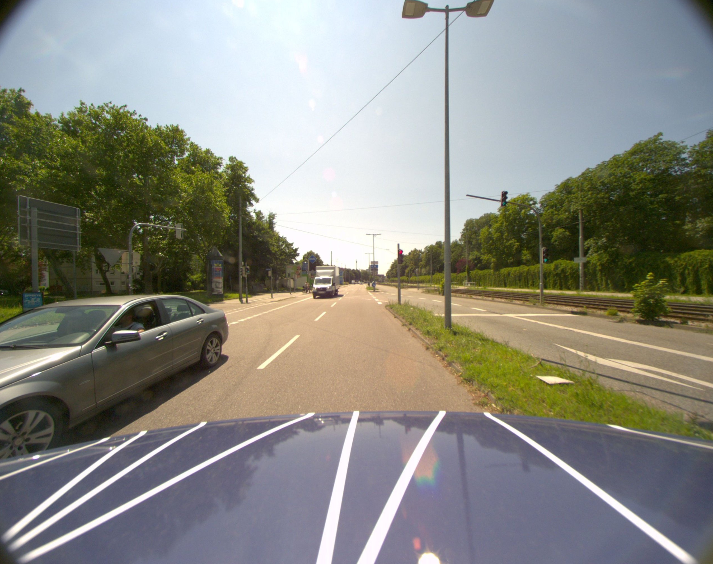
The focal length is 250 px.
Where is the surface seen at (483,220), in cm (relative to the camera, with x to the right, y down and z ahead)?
(2699, -1309, 5454)

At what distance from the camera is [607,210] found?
23356 mm

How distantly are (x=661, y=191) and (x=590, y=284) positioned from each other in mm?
9101

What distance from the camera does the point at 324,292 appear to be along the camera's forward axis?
24785 millimetres

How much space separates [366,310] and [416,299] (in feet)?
27.3

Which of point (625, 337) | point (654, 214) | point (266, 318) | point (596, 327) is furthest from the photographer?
point (654, 214)

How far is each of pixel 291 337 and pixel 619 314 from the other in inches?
558

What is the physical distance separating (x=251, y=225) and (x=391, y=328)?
155 ft

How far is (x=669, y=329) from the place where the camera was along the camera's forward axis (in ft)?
26.0

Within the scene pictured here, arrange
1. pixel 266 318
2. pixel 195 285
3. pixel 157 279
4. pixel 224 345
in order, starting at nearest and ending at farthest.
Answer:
1. pixel 224 345
2. pixel 266 318
3. pixel 157 279
4. pixel 195 285

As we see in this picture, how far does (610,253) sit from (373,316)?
23926 millimetres

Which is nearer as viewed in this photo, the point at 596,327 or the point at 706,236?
the point at 596,327

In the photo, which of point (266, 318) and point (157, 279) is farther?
point (157, 279)

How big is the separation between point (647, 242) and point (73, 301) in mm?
51588

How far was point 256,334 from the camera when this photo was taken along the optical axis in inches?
333

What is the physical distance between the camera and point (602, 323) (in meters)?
9.70

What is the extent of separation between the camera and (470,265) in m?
56.2

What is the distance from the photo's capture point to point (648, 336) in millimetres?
7240

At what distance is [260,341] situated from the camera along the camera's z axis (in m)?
7.47

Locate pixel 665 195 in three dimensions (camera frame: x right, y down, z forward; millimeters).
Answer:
(26274, -7312, 21737)

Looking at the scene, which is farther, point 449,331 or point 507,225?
point 507,225

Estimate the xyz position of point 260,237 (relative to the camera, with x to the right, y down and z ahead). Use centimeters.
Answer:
(-1826, -834, 4830)

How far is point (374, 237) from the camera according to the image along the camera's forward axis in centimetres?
3856
